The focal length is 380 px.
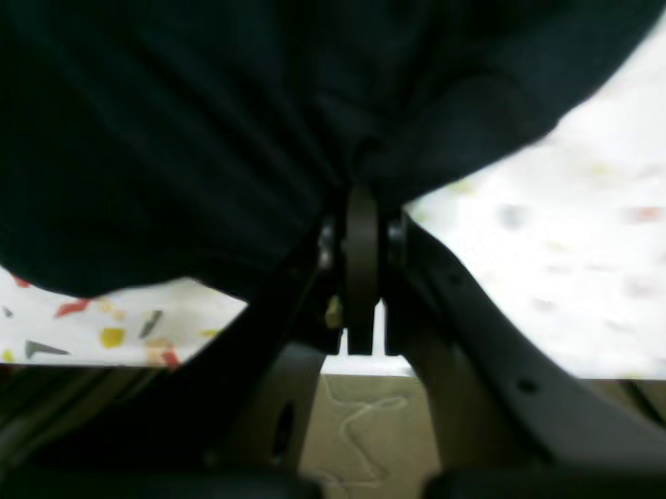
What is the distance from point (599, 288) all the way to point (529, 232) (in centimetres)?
4.5

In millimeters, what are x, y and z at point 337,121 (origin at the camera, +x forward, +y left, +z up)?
(142, -2, 48)

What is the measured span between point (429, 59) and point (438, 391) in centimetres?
11.4

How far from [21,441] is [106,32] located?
276 millimetres

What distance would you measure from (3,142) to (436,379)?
0.199 meters

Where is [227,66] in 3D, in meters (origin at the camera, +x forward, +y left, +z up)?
(0.146, 0.039, 0.068)

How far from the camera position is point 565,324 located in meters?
0.173

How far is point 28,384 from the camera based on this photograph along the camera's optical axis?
306 millimetres

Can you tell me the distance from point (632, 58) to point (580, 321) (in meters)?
0.114

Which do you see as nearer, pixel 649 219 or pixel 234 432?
pixel 234 432

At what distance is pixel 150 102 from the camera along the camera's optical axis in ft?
0.508

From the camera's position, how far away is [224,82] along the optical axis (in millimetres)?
148

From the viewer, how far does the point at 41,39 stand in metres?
0.154

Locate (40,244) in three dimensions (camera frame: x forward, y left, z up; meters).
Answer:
(0.182, 0.129, 0.002)

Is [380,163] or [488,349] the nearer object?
[488,349]

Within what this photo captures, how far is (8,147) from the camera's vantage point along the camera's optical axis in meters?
0.173

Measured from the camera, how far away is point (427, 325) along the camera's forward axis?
0.077m

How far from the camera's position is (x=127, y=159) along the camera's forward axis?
16.4 cm

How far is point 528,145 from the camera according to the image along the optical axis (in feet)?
0.486

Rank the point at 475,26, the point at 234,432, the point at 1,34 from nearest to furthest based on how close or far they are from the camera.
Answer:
1. the point at 234,432
2. the point at 475,26
3. the point at 1,34

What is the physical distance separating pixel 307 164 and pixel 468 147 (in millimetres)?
63

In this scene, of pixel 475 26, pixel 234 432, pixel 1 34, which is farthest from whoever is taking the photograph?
pixel 1 34
